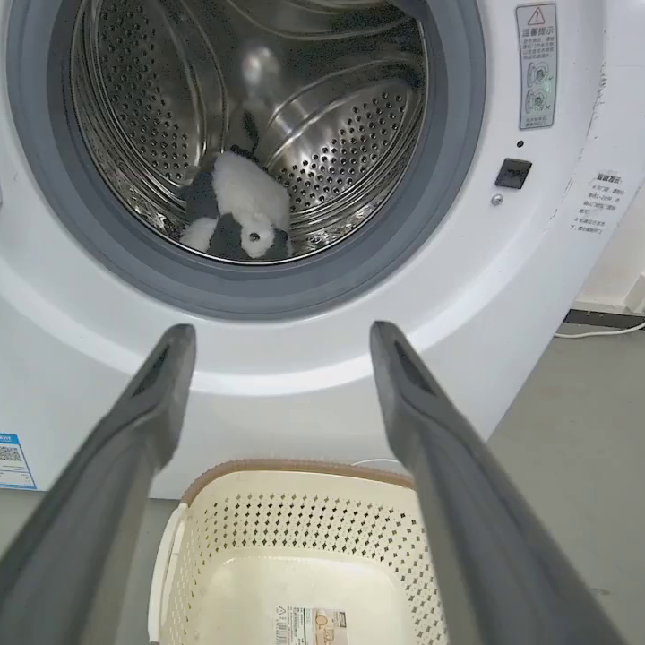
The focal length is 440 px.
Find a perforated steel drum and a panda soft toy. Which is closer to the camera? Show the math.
Perforated steel drum: pixel (286, 79), depth ≈ 64.1 cm
Panda soft toy: pixel (235, 198), depth ≈ 57.3 cm
Compare the depths: 57.3 < 64.1
Closer: panda soft toy
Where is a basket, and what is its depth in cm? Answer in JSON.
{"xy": [294, 558], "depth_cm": 53.3}
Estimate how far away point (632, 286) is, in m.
1.027
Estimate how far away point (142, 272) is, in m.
0.383
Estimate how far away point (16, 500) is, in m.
0.549
